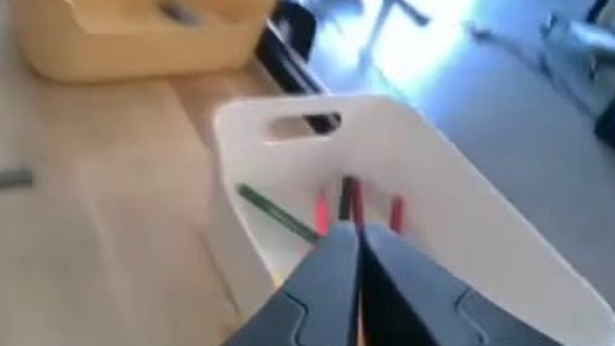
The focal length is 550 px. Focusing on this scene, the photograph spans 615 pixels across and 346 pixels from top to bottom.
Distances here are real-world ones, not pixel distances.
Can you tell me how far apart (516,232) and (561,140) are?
233.0 centimetres

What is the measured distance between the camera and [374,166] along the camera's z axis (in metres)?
0.37

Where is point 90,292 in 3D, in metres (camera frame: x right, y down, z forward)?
(-0.109, 0.060, 0.277)

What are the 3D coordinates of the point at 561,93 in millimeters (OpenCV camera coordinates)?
(1320, -412, 2795)

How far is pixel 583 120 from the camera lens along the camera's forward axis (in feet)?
8.59

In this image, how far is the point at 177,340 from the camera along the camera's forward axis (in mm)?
272

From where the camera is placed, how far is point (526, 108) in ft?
8.31

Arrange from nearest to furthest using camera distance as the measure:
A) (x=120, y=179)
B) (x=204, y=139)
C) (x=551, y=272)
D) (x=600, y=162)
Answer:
1. (x=551, y=272)
2. (x=120, y=179)
3. (x=204, y=139)
4. (x=600, y=162)

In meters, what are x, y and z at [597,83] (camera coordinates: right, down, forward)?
(1.640, -0.506, 3.039)

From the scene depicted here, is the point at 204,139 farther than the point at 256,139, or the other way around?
the point at 204,139

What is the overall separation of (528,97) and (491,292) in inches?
100.99

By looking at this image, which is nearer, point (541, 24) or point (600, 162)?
point (600, 162)

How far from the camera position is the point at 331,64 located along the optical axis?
2.29m

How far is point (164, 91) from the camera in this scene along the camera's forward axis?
1.372ft

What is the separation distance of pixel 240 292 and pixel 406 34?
267.1cm

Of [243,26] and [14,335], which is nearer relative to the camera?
[14,335]

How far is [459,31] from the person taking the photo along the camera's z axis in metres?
3.04

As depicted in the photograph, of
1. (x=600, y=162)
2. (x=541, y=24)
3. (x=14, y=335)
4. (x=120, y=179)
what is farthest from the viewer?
(x=541, y=24)

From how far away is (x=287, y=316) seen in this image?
0.223ft

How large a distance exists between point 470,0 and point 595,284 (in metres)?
2.29

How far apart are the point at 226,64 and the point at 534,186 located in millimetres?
1843

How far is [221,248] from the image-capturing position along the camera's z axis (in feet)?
0.98

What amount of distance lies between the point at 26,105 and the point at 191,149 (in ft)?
0.37
